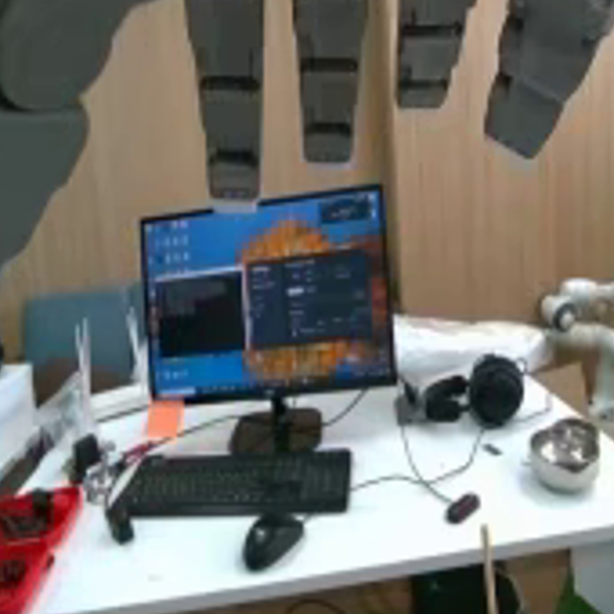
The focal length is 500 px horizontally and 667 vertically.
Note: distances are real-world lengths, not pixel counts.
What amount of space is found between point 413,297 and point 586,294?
2.837 ft

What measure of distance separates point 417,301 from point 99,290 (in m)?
1.676

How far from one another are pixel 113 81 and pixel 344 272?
205.3 cm

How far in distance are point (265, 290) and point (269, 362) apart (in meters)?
0.119

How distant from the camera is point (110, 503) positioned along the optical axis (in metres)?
0.958

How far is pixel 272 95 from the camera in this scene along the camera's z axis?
2.662 m

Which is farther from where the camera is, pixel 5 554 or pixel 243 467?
pixel 243 467

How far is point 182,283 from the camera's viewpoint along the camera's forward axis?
1104 millimetres

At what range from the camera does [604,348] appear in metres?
2.508

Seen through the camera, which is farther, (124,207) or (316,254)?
(124,207)

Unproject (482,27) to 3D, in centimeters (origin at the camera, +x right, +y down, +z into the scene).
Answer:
(91.0, -109.7, 252.8)

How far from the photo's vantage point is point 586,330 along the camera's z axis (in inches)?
101.21

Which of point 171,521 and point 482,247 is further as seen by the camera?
point 482,247

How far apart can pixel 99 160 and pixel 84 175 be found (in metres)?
0.099

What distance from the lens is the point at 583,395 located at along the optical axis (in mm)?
2142

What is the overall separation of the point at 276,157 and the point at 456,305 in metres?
1.149

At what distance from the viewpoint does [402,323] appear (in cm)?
117.3

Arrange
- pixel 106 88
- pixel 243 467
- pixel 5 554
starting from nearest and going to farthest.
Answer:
pixel 5 554
pixel 243 467
pixel 106 88

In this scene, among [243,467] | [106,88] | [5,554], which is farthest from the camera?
[106,88]

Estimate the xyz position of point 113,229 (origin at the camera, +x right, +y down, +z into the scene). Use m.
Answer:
(-1.056, -0.320, 2.668)

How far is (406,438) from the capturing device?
3.426ft

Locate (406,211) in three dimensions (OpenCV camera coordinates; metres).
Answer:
(0.521, -0.381, 2.600)

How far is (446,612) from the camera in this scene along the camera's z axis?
1.044 metres
